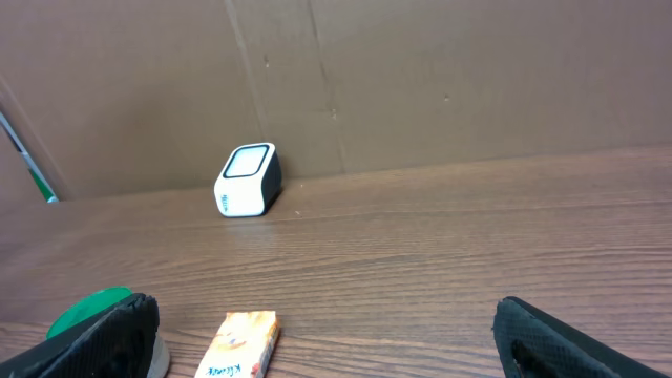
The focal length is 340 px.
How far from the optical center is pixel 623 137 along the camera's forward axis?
53.0cm

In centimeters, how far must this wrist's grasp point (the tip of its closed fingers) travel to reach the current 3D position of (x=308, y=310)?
27.9

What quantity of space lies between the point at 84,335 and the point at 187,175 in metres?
0.760

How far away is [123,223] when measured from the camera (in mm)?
667

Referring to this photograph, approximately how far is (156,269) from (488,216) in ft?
1.524

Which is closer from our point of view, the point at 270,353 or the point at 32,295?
the point at 270,353

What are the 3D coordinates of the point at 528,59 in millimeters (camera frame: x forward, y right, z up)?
(511, 296, 194)

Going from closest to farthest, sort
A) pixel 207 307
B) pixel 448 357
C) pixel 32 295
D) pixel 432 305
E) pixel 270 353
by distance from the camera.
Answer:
pixel 448 357
pixel 270 353
pixel 432 305
pixel 207 307
pixel 32 295

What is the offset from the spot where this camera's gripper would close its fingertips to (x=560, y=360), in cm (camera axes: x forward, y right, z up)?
(-2.5, 4.7, -0.1)

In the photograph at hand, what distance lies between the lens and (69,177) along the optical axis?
2.880 feet

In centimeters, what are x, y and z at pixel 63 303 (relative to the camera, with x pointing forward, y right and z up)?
(45.5, -36.4, -15.7)

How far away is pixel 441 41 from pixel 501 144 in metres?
0.200

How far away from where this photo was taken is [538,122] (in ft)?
1.800

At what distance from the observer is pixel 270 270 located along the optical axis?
43.3cm

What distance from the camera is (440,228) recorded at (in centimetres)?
44.0

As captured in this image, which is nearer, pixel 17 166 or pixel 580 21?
pixel 580 21

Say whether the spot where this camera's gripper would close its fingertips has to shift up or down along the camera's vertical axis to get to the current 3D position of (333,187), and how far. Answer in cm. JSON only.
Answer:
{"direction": "up", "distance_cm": 3.5}

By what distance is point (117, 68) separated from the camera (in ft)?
2.258

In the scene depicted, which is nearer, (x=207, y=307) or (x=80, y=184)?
(x=207, y=307)

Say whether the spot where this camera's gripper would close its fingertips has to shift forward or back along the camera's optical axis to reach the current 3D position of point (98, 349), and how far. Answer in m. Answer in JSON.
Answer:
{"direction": "back", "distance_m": 0.025}

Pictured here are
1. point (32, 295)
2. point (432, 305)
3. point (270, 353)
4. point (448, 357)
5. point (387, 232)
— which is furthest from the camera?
point (32, 295)

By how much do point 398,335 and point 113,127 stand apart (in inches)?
30.17

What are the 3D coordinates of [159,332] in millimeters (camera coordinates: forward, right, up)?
(370, -190, -159)

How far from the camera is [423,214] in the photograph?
1.564 feet

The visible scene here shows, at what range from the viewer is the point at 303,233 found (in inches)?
19.54

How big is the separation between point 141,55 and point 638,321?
0.819 meters

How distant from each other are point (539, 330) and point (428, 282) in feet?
0.963
